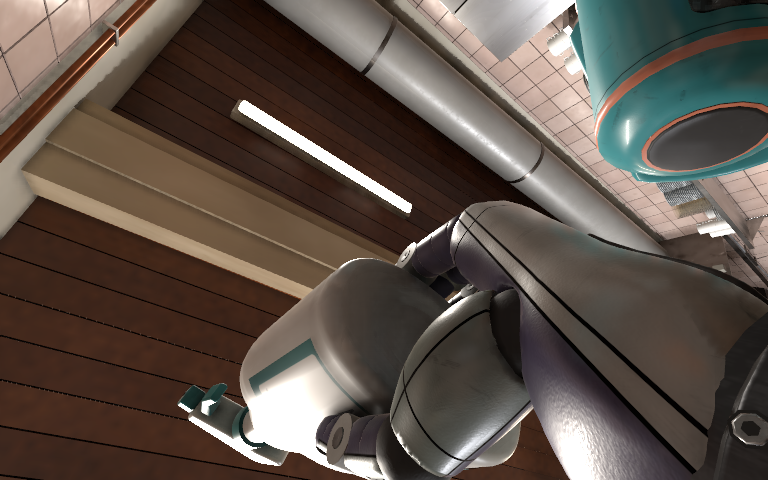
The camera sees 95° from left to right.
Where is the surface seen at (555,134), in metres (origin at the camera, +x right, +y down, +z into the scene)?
(1.430, -0.880, 2.948)

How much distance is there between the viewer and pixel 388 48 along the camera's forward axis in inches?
88.05

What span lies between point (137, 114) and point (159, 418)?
1.379 meters

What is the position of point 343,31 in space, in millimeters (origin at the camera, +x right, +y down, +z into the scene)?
(-248, -1274, 2161)

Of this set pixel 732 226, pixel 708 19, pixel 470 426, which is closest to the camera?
pixel 470 426

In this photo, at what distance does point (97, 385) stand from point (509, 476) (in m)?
2.336

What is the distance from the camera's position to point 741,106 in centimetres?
22.9

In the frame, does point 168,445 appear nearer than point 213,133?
Yes

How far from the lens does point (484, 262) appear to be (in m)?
0.099

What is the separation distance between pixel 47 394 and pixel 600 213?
148.32 inches

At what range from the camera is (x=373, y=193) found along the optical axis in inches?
90.04

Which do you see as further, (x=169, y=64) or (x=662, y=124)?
(x=169, y=64)

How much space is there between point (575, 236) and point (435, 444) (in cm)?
6.0

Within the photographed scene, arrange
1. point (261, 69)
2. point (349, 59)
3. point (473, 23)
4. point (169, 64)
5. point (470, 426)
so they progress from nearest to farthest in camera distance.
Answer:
point (470, 426), point (169, 64), point (473, 23), point (261, 69), point (349, 59)

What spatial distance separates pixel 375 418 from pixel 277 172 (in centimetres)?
204.6

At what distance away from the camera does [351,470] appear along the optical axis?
0.388 feet

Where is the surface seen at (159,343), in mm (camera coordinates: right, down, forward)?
(-944, 435, 1487)

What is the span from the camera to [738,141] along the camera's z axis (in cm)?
25.2

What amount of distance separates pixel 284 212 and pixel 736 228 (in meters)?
3.721

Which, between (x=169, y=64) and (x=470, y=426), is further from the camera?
(x=169, y=64)

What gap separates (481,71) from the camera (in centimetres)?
261.5

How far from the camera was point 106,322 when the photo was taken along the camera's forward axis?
141.3cm

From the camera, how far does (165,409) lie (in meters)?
1.435
